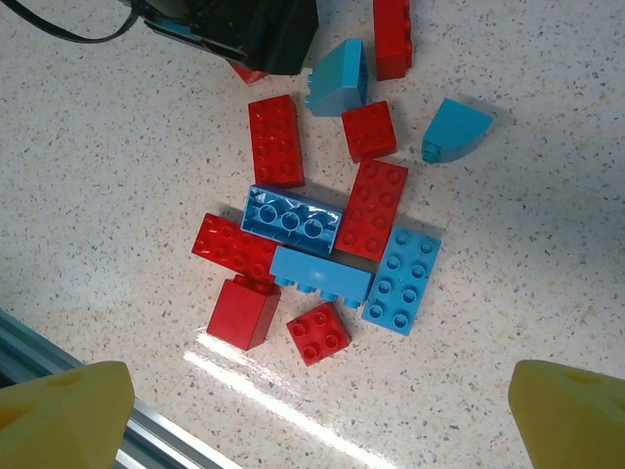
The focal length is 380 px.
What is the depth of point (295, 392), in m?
0.267
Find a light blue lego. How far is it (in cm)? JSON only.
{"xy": [392, 308], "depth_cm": 24.0}
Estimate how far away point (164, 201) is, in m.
0.306
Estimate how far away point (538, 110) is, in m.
0.250
